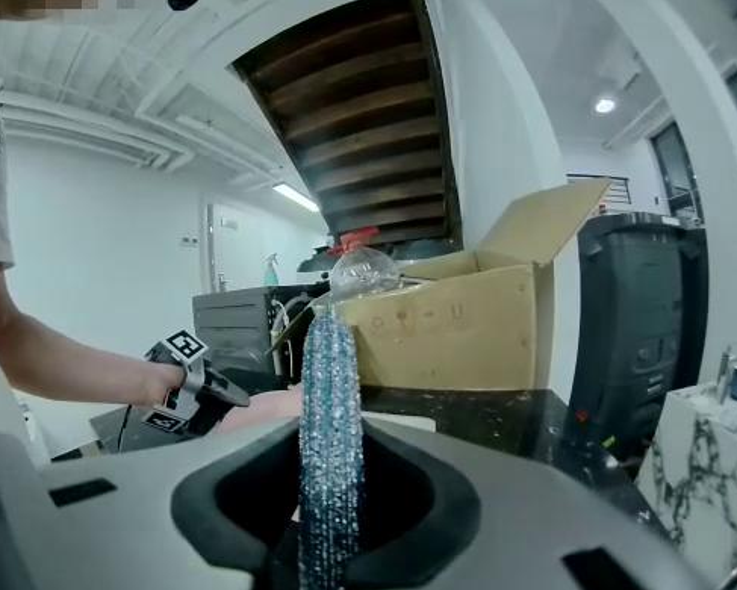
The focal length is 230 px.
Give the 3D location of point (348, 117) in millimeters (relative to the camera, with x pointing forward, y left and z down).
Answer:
(1479, 108, -1328)

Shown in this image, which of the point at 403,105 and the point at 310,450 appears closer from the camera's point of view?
the point at 310,450

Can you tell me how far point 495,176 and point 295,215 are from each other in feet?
11.759

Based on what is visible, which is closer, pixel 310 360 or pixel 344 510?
pixel 344 510

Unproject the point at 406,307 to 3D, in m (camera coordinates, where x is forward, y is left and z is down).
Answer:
(0.520, -0.086, 0.029)

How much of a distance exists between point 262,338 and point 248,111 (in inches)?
71.69

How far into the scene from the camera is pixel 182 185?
1910 mm

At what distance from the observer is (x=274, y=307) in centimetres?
85.2

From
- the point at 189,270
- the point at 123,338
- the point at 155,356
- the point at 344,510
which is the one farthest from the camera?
the point at 189,270

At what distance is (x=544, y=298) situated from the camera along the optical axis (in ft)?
1.507

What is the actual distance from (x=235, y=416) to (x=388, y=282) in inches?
22.19

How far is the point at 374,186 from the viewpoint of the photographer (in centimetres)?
211.3

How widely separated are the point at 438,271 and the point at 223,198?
282.6cm

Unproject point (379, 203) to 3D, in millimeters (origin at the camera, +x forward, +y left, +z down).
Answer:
(2177, -115, -892)

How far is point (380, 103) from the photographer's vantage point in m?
1.395

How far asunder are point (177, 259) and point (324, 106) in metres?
2.016

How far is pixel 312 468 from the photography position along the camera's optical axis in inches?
2.49

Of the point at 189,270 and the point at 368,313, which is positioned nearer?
the point at 368,313

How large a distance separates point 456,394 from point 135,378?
62.1 cm

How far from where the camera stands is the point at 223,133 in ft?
5.144

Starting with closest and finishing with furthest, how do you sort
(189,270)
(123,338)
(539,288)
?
(539,288)
(123,338)
(189,270)

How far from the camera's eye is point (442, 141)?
1.601 metres

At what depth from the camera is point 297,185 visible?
2.983 metres
